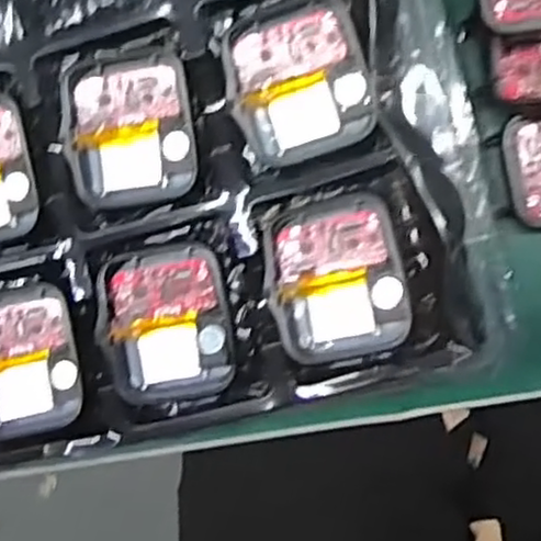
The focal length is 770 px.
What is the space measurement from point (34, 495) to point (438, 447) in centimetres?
74.2

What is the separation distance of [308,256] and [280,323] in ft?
0.065

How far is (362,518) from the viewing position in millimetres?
410

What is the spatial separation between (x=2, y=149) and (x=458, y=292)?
0.435 feet

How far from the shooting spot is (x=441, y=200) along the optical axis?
0.655ft

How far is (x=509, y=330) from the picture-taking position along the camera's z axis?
0.775 ft

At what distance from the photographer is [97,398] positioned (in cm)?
22.3

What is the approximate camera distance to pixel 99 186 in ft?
0.726

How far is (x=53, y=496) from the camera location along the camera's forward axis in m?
1.011

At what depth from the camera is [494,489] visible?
1.311 feet

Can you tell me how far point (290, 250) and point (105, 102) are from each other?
67 mm

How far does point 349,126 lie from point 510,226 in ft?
0.226

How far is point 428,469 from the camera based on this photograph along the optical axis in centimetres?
40.3

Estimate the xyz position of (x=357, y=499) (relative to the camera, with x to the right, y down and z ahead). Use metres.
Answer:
(0.044, 0.118, 0.410)

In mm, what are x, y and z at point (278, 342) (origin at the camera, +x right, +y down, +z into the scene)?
(2, 20, 214)

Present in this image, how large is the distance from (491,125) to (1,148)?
14.7cm

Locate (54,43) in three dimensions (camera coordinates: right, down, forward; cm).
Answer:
(-6.2, -6.5, 21.6)

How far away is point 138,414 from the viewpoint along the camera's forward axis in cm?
22.3
